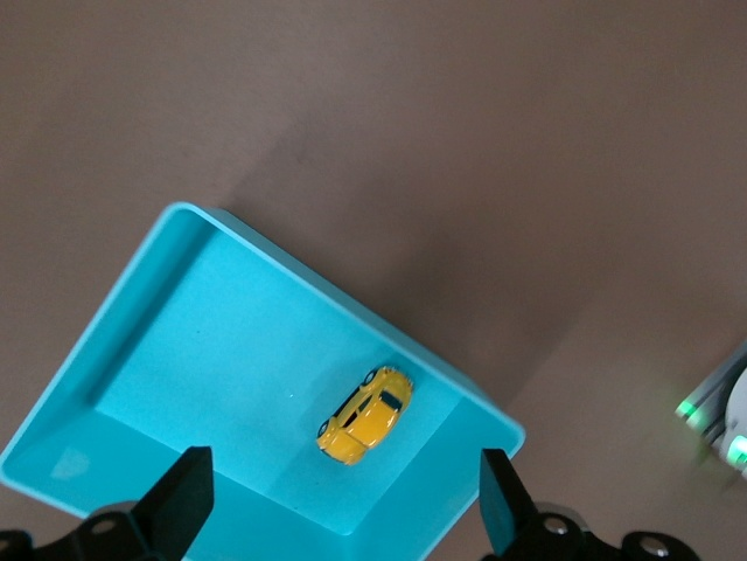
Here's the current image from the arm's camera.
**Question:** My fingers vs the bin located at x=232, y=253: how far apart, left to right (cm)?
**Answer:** Close to 11.7 centimetres to the left.

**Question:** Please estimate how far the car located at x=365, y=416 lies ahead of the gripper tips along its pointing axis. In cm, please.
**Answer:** About 23.9 centimetres.

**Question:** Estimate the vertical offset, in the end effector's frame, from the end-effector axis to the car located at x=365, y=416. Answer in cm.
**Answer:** Go 7.7 centimetres down.

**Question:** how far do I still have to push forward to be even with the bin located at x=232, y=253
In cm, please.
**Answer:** 23.9 centimetres forward.

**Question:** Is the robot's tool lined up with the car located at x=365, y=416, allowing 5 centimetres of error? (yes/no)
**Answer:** no

